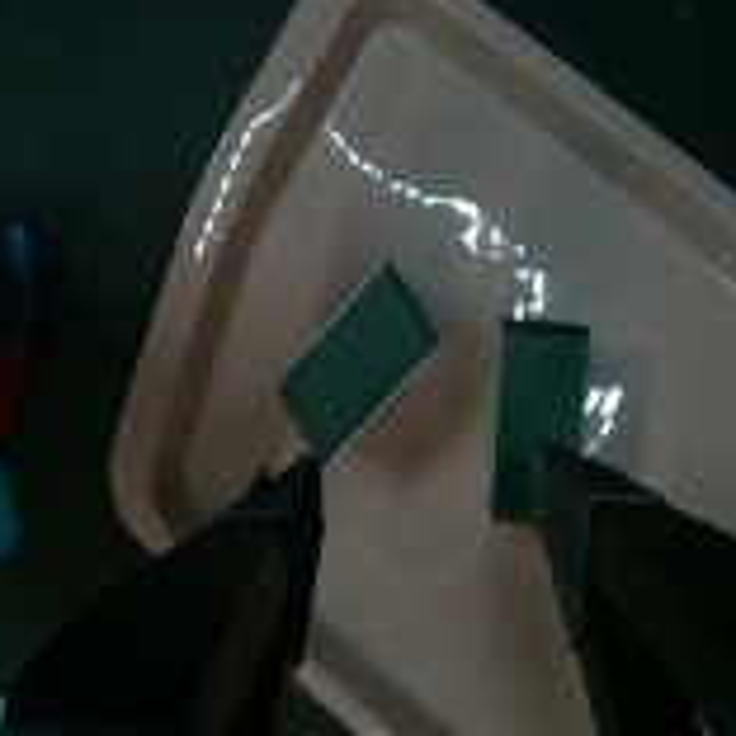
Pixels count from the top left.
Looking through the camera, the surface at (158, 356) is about 24.4 centimetres away.
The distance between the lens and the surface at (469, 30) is 23.7 centimetres.
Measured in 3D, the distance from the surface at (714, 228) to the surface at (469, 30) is 9.0 centimetres.
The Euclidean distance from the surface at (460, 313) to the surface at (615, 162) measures 6.0 centimetres.
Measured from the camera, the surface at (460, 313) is 24.2 centimetres away.
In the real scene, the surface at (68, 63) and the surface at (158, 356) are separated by 8.6 centimetres, point to point.
